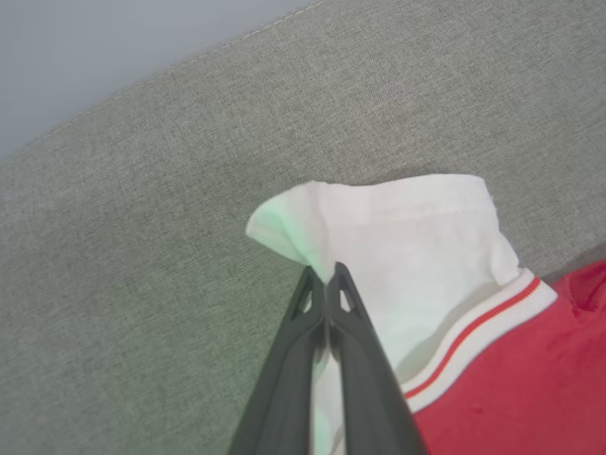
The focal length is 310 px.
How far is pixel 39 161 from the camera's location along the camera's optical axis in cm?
17.1

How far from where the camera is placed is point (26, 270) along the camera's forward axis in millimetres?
167

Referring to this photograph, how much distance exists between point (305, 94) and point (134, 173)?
9.6cm

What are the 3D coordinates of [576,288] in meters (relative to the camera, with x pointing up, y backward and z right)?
(-0.030, -0.136, 0.132)

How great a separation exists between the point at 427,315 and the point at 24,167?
0.720 feet

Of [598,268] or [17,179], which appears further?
[17,179]

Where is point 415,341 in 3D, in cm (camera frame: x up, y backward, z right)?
(-5.1, -13.6, 5.0)

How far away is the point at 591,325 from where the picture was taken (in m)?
0.132

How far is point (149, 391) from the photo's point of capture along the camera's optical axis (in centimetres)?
15.8

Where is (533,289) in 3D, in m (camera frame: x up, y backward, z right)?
(-0.028, -0.129, 0.102)

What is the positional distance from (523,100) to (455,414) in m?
0.157

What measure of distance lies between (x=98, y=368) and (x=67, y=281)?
46 millimetres

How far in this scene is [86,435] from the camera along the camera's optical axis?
0.161 m

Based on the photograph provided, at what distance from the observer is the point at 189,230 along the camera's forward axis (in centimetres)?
15.9

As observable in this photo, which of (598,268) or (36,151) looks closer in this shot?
(598,268)

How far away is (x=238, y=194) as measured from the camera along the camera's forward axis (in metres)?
0.157

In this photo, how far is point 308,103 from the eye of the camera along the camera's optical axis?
0.158m

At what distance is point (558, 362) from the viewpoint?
131 millimetres

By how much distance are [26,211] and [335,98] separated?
17.2 cm

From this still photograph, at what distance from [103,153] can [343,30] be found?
142 millimetres
